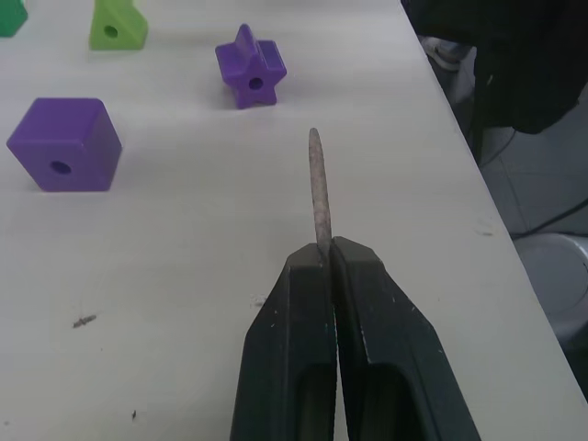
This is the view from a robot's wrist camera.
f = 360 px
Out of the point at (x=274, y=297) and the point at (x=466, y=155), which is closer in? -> The point at (x=274, y=297).
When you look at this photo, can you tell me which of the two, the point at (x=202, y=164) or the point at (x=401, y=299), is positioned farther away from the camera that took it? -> The point at (x=202, y=164).
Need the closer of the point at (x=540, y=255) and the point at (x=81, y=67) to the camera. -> The point at (x=81, y=67).
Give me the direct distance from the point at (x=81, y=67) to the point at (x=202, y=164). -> 4.7 in.
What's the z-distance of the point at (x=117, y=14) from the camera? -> 8.5 in.
